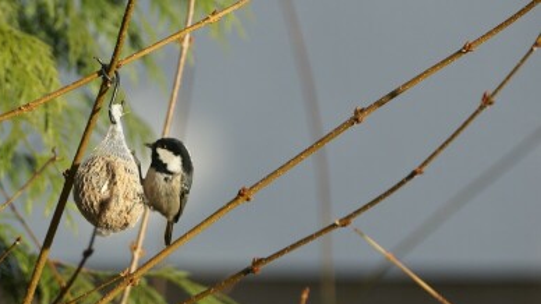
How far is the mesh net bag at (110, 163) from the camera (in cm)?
955.6
